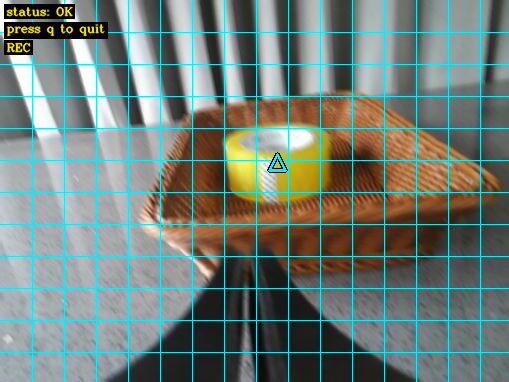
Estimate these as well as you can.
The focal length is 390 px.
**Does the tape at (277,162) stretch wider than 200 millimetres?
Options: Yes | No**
No

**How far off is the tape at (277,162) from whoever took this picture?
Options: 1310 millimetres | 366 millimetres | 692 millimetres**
366 millimetres

